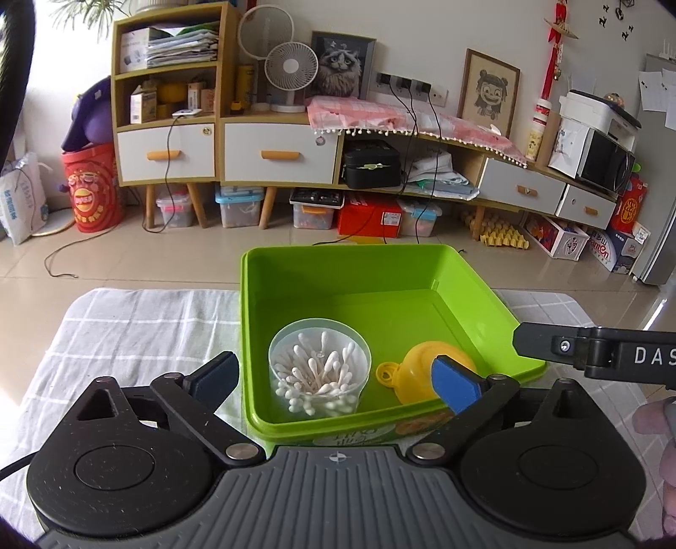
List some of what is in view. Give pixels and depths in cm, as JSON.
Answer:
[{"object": "upturned yellow bowl", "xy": [423, 372], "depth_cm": 25.4}, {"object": "green plastic bin", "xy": [359, 270], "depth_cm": 36.4}]

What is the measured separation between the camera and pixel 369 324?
34.6 cm

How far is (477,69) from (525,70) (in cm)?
28.0

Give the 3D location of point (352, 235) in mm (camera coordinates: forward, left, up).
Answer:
(1154, -55, 183)

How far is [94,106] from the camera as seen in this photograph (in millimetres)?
718

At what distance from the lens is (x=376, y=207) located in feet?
3.618

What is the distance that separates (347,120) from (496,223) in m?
0.880

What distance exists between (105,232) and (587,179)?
6.851ft

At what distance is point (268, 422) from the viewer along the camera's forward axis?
17.9cm

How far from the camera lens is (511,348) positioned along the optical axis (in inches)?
10.85

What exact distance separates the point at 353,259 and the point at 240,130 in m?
0.753

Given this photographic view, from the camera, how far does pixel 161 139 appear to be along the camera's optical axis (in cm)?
82.9

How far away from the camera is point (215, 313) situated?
0.330 meters

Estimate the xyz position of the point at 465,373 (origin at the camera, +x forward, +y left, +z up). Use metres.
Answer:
(0.113, -0.050, -0.035)

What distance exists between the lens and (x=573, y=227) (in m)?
1.264

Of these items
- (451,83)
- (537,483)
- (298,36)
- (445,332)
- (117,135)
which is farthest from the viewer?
(451,83)

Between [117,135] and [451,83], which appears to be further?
[451,83]

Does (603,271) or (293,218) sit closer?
(293,218)
